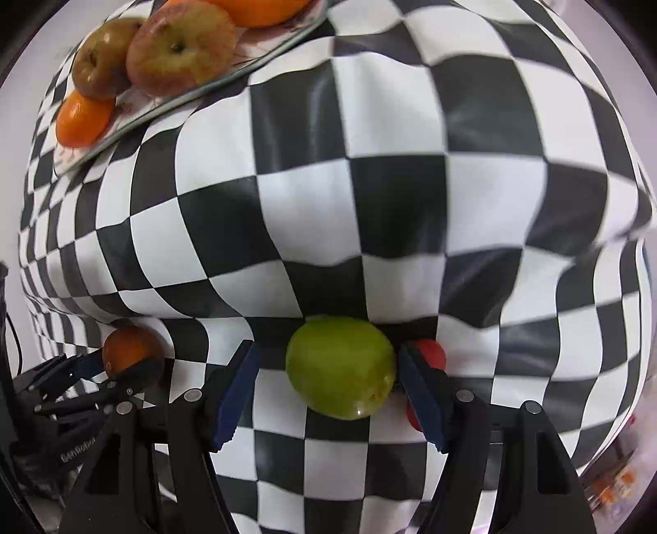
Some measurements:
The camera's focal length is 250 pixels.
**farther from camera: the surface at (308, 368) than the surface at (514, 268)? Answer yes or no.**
Yes

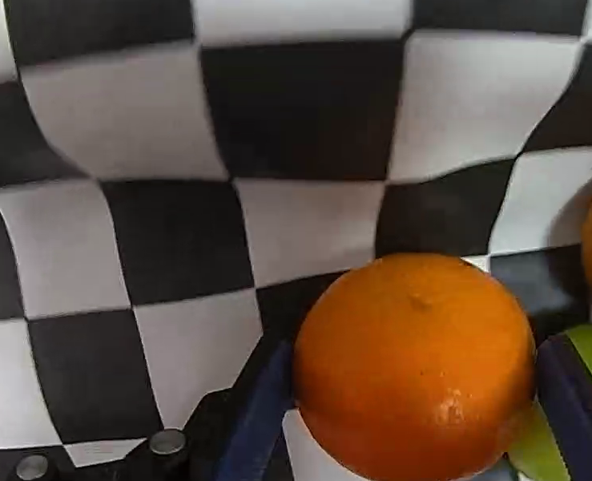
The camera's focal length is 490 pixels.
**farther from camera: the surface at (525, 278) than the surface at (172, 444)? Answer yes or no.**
Yes

